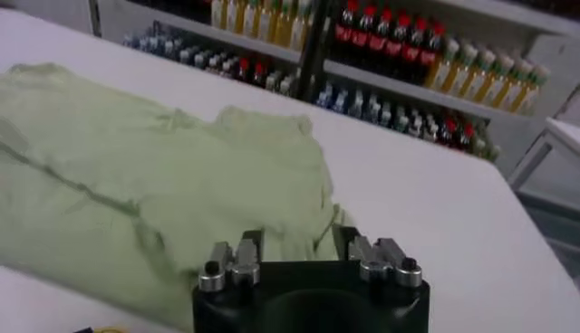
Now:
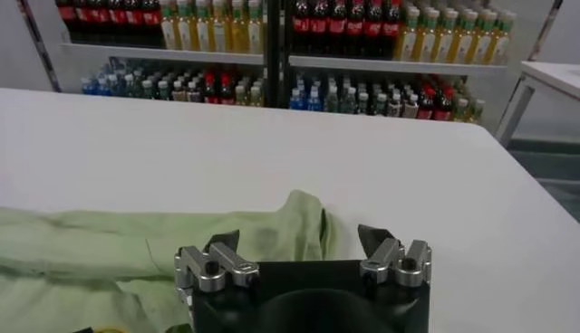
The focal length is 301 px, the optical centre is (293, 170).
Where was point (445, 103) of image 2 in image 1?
[463, 141]
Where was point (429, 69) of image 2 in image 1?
[455, 104]
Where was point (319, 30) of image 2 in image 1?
[359, 42]
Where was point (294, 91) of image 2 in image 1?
[322, 95]
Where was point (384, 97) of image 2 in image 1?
[406, 120]
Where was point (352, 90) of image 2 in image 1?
[377, 107]
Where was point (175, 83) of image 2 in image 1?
[210, 60]
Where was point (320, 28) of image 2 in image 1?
[360, 41]
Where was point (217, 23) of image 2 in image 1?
[264, 13]
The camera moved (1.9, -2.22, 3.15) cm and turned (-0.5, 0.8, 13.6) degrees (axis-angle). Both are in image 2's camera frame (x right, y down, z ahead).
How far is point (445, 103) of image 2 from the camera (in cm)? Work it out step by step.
Match in image 1: (463, 141)
Lens distortion: small
Corrected for the turn = (463, 141) rotated by (0.5, -0.8, -13.6) degrees = (446, 100)
Shift in y = 100 - 103 = -3 px, too small to triangulate
Depth ≈ 128.3 cm
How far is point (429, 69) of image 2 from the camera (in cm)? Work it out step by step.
Match in image 1: (455, 104)
Lens distortion: small
Corrected for the turn = (455, 104) rotated by (0.5, -0.8, -13.6) degrees = (430, 66)
Shift in y = 66 - 69 = -3 px, too small to triangulate
Depth ≈ 120.9 cm
